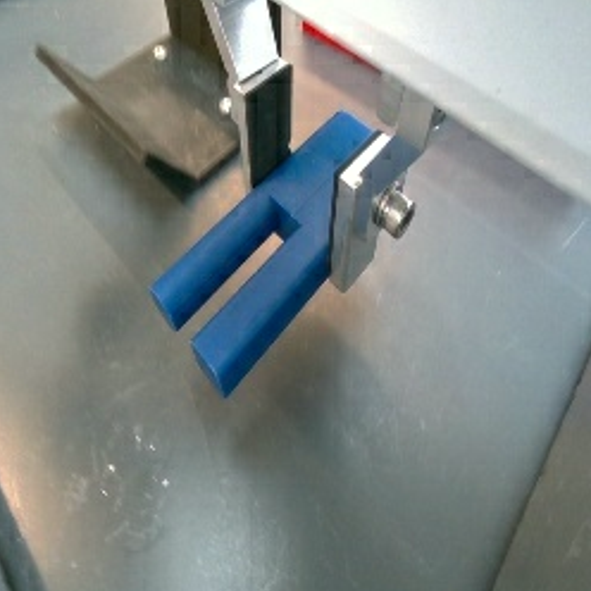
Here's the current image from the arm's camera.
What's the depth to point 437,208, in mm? roughly 224 millimeters
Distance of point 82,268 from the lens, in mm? roughly 201 millimeters
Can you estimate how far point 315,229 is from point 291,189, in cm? roughly 1.8 centimeters
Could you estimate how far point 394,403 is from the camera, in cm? roughly 16.9 centimeters
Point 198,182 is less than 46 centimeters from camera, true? yep
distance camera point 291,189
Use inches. roughly 5.6 inches
